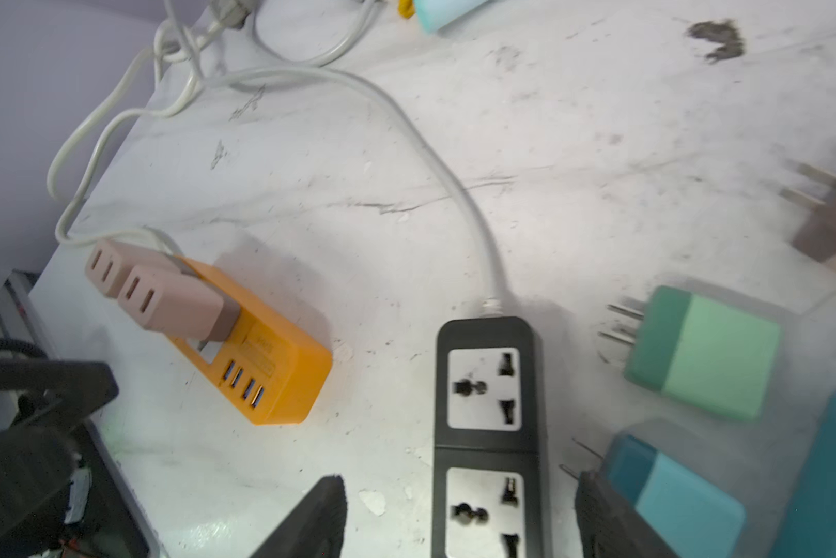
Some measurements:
- If this photo were mirrored side-to-side, on which side of centre would the green adapter be: right or left? Format: JSON
- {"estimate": "left"}
- If the camera rolled a half turn around its lens axis, which side of the image would the green adapter be on, right or left? Format: JSON
- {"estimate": "left"}
- If pixels are streamed from the bottom row upward, does the black power strip arrive after the green adapter? Format: JSON
- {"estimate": "no"}
